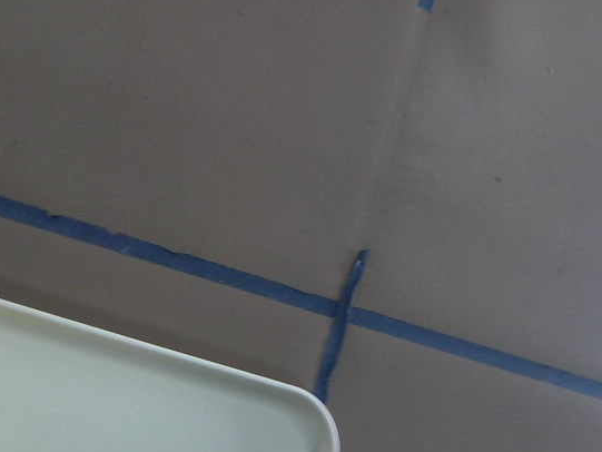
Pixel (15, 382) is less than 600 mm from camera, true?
yep

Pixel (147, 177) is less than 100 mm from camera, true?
nope

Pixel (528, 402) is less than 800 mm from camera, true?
yep

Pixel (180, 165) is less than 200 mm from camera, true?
nope

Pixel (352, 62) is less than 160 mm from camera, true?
nope

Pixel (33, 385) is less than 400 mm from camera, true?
yep

